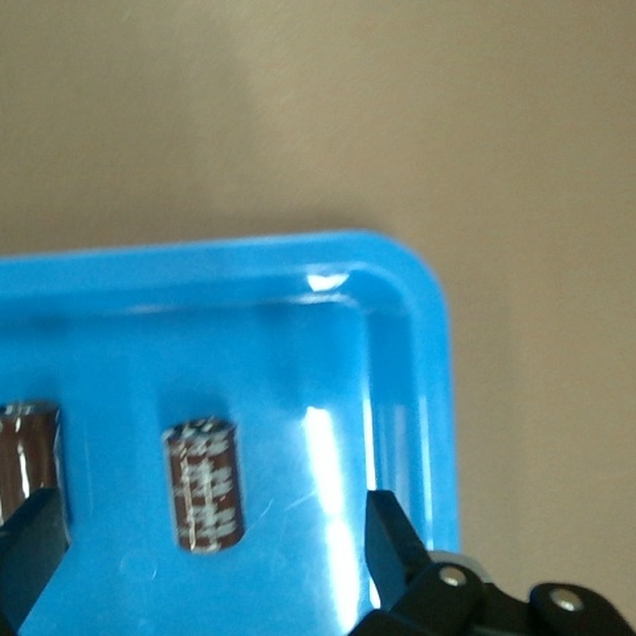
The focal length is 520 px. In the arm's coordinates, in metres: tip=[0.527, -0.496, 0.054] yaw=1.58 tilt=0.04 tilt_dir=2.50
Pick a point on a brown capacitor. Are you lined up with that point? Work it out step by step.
Brown capacitor: at (204, 485)
Going straight down, the gripper lands at: (218, 478)
Offset right in the picture ≈ -0.005 m
Offset up in the picture ≈ -0.003 m
Picture right, in the arm's axes = (cos(yaw), sin(yaw)) = (cos(1.58), sin(1.58)) = (-0.009, 1.000)
Picture up, in the arm's axes = (-sin(yaw), cos(yaw)) = (-1.000, -0.009)
Move = offset right × picture right + offset up × picture up = -0.005 × (-0.009, 1.000) + (-0.003) × (-1.000, -0.009) = (0.003, -0.005) m
Target = tip + move = (0.527, -0.496) + (0.003, -0.005) = (0.530, -0.501) m
Length of the move = √(0.003² + (-0.005)²) = 0.006 m
Lined up (within 0.02 m)? 0.006 < 0.02, so yes
